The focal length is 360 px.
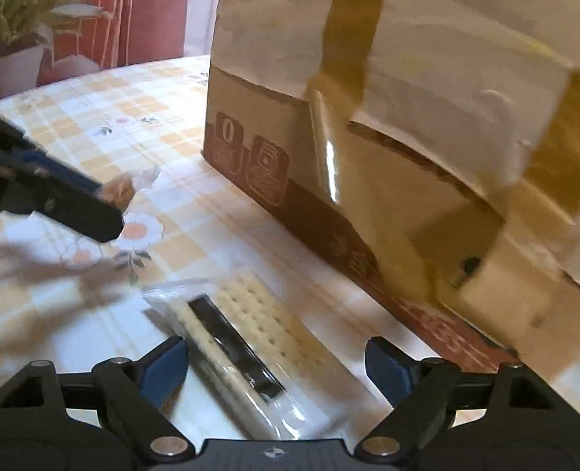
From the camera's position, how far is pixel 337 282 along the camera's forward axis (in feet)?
0.690

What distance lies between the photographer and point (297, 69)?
176 mm

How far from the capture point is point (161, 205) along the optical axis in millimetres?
236

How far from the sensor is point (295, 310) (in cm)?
19.0

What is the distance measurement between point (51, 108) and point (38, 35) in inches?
7.16

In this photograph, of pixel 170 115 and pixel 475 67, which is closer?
pixel 475 67

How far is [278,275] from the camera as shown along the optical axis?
0.679ft

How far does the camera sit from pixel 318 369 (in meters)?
0.142

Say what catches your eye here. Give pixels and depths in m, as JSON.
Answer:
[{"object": "snack", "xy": [123, 190], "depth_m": 0.158}, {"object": "potted plant", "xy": [8, 32], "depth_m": 0.335}, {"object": "dark strip", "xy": [245, 350], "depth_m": 0.140}]

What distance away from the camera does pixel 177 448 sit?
0.053 meters

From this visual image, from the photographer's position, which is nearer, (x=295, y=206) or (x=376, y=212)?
(x=376, y=212)

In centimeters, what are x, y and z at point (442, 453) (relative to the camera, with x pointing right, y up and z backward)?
(2.7, -3.7, -5.0)

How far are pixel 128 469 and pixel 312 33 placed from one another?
18.4 centimetres

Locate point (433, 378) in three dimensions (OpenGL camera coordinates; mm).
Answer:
(37, -35, -81)

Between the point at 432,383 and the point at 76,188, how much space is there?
0.459 ft

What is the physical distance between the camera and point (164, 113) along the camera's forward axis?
0.353 metres

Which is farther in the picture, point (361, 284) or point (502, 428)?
point (361, 284)
